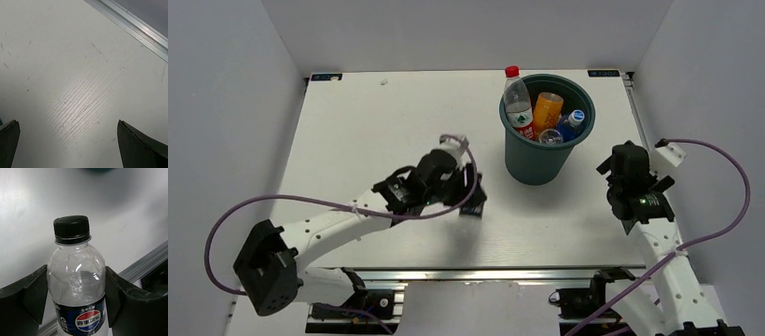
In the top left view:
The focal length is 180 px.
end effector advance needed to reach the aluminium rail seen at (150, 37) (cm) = 21.3
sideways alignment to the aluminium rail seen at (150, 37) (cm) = right: 13.7
